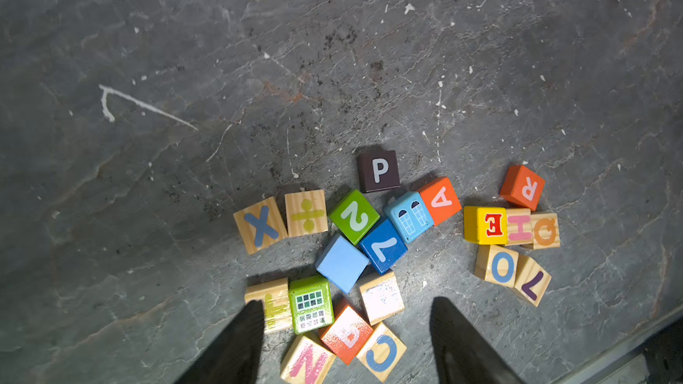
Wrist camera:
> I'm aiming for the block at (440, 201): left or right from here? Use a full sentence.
The side of the gripper that the block at (440, 201) is on is the right.
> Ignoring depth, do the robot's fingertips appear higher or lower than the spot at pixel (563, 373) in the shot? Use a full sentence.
In the shot, the robot's fingertips appear higher than the spot at pixel (563, 373).
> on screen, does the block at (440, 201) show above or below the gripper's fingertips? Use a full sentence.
In the picture, the block at (440, 201) is above the gripper's fingertips.
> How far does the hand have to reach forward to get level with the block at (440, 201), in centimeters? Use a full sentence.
Looking down the gripper's axis, the fingertips are behind the block at (440, 201) by 12.1 centimeters.
